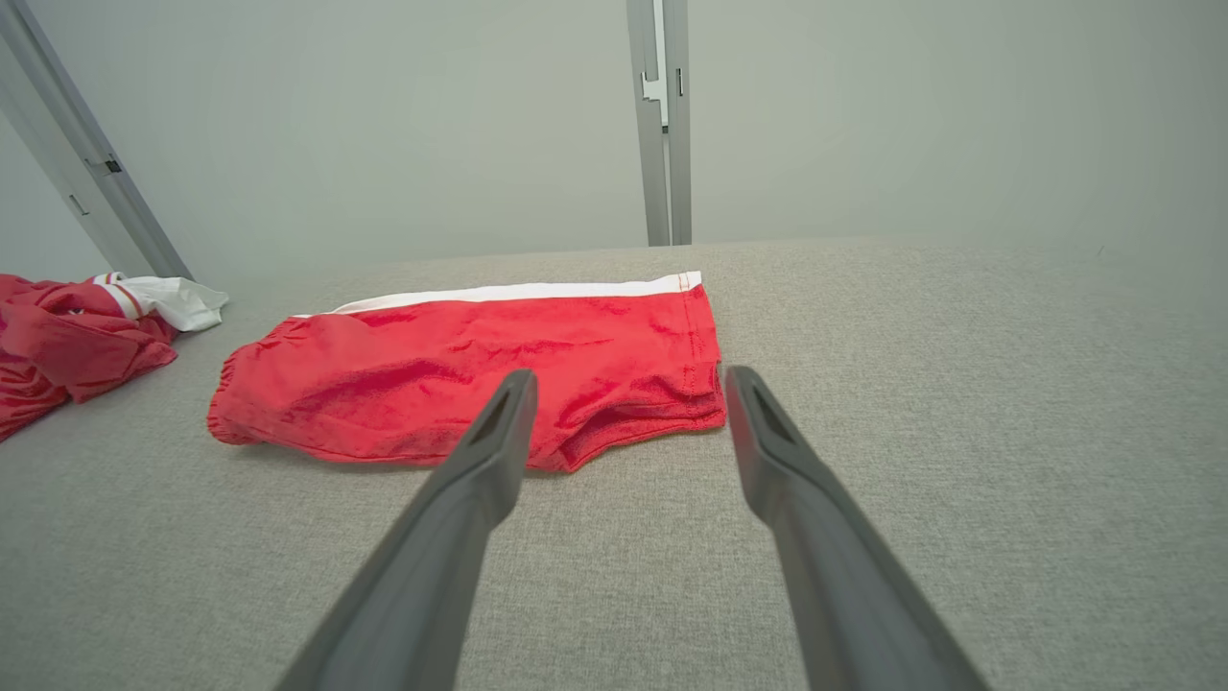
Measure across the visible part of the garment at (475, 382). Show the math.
Actual size ≈ 29.6 cm
Opposite edges: (210, 402), (718, 365)
Size in the image = √((718 - 210)² + (402 - 365)²) = 509 px
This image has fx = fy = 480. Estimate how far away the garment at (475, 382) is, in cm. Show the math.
Distance = focal length · actual size / size in the image = 480 · 29.6 / 509 = 27.9 cm
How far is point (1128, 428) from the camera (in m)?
0.23
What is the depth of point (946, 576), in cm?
19.3
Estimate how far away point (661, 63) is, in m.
0.67
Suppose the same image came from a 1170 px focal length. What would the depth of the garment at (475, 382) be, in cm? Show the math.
Distance = focal length · actual size / size in the image = 1170 · 29.6 / 509 = 68.0 cm
